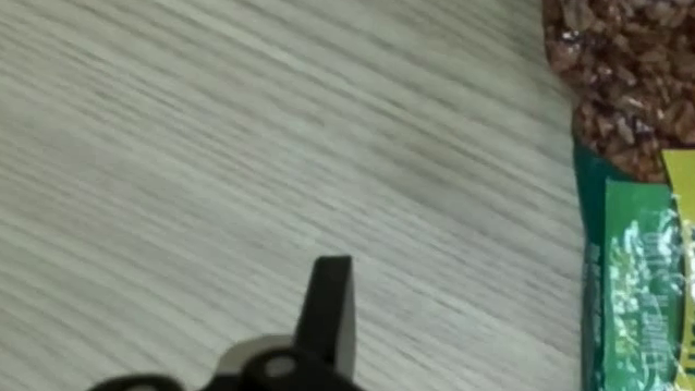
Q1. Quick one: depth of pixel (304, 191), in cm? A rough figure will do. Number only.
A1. 19

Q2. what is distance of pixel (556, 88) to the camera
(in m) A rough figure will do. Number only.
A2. 0.17

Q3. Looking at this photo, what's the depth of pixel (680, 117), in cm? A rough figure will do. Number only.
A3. 14

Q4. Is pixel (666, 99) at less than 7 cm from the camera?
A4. no

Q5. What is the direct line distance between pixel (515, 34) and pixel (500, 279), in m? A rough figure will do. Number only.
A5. 0.06

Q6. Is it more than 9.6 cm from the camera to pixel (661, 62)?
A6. yes

